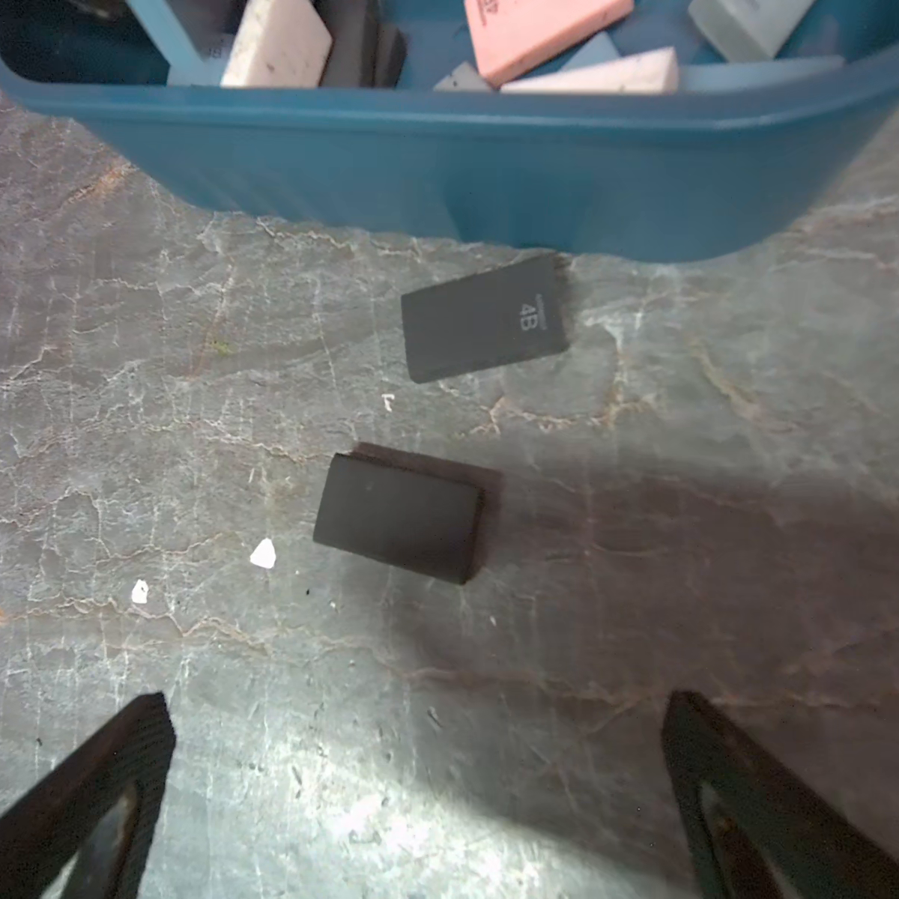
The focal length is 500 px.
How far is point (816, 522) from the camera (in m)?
0.117
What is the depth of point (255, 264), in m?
0.181
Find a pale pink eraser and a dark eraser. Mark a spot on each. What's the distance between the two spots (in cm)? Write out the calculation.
Pale pink eraser: at (522, 32), depth ≈ 14.9 cm
Dark eraser: at (482, 323), depth ≈ 14.1 cm
Difference in the image plane ≈ 8.3 cm
Depth difference = 14.9 − 14.1 = 0.8 cm
Distance = √(difference in the image plane² + depth difference²) = √(8.3² + 0.8²) = 8.3 cm
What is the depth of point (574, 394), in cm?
13.9
